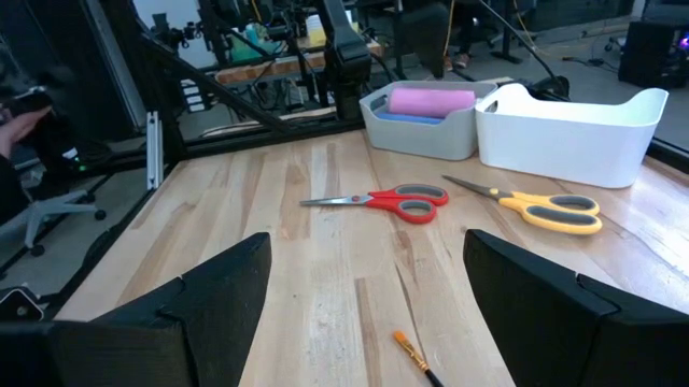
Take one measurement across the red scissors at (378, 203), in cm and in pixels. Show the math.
Real size ≈ 19.1 cm
Endpoints: (300, 203), (445, 203)
Apparent size = 445 − 300 = 145 px
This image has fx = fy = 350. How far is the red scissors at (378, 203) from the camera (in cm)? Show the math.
Depth = focal length × real size ÷ apparent size = 350 × 19.1 ÷ 145 = 46.1 cm
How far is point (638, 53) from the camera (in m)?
2.795
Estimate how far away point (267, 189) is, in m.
0.543
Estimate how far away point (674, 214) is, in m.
0.351
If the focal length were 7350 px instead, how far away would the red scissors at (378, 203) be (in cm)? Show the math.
Depth = focal length × real size ÷ apparent size = 7350 × 19.1 ÷ 145 = 968.2 cm
